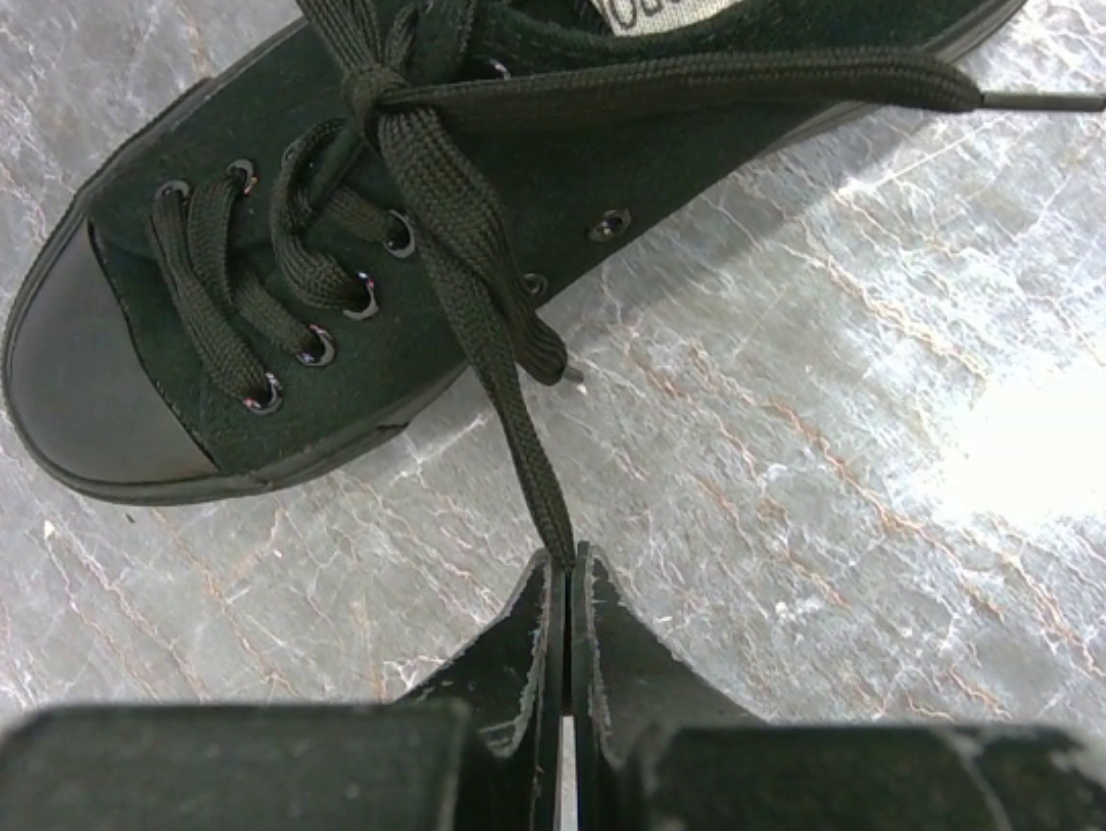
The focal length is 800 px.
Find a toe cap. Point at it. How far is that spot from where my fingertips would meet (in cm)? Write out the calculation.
Where the fingertips would meet: pixel (571, 566), depth ≈ 14.9 cm
Toe cap: pixel (90, 413), depth ≈ 17.6 cm
Ahead = object depth − fingertip depth = 17.6 − 14.9 = 2.7 cm
Right of the fingertips ≈ -10.7 cm
Down from the fingertips ≈ -3.0 cm
Distance = √(ahead² + right² + down²) = √(2.7² + (-10.7)² + (-3.0)²) = 11.4 cm
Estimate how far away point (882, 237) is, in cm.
16.9
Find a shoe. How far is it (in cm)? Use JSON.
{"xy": [349, 219], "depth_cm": 14.7}
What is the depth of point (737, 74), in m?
0.116
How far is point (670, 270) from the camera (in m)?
0.183
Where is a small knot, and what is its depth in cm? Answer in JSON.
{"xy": [368, 84], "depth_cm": 11.4}
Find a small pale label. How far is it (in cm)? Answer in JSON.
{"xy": [639, 3], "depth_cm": 15.7}
